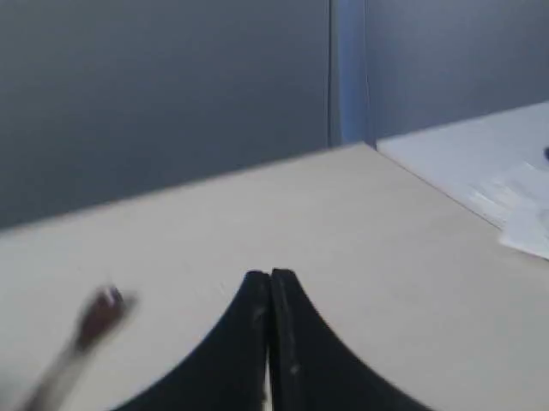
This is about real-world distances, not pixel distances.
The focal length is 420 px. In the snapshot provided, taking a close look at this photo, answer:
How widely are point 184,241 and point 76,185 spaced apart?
1.411 feet

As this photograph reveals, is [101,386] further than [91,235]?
No

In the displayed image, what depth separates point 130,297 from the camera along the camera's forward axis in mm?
479

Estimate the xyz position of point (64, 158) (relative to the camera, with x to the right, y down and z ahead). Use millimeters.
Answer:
(-415, -57, 847)

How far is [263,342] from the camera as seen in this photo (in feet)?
0.27

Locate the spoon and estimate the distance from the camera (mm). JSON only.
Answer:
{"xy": [95, 322], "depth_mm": 449}

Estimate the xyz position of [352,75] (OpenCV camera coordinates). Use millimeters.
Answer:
(188, -268, 1014)

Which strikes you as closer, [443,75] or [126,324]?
[126,324]

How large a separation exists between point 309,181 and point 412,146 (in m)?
0.20

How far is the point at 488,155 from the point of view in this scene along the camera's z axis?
2.154ft

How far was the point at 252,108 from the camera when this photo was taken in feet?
3.14

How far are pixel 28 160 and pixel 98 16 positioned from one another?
0.31 metres

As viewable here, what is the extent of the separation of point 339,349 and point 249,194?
58.3 cm

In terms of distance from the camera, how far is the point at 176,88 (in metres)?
0.88

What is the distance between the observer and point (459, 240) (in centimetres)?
48.7

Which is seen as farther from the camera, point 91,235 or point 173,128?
point 173,128

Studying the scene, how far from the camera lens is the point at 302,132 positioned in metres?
1.03

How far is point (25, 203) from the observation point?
2.816 ft
